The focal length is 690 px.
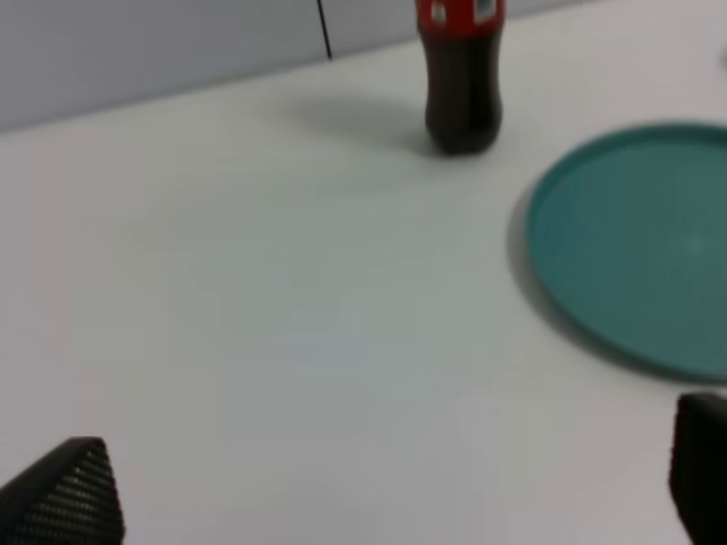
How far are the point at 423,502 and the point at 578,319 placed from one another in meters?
0.148

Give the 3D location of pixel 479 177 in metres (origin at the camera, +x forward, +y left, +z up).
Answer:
(0.558, -0.095, 0.073)

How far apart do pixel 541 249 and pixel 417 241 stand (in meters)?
0.091

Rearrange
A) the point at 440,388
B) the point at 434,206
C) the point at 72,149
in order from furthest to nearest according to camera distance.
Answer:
the point at 72,149 → the point at 434,206 → the point at 440,388

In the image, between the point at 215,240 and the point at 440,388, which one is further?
the point at 215,240

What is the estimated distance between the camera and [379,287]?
48.7cm

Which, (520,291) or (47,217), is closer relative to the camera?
(520,291)

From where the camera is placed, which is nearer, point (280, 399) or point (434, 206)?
point (280, 399)

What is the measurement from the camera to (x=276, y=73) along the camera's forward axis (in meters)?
0.690

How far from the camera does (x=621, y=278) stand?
1.482 ft

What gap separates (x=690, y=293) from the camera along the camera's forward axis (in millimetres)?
436

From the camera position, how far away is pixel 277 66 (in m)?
0.685

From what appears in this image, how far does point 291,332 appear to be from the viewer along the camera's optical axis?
0.469m

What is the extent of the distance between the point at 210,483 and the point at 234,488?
1.5 centimetres

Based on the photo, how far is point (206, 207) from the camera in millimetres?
572

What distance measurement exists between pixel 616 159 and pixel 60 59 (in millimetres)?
493

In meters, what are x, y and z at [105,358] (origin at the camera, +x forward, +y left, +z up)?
(0.473, 0.174, -0.061)

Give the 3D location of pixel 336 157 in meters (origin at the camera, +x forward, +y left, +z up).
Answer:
(0.598, 0.022, 0.096)

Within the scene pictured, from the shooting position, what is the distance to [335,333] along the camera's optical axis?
1.520 ft

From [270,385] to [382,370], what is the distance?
0.234ft

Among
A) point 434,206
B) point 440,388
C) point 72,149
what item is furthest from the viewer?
point 72,149

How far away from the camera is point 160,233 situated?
557 millimetres

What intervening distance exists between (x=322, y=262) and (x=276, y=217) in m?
0.067
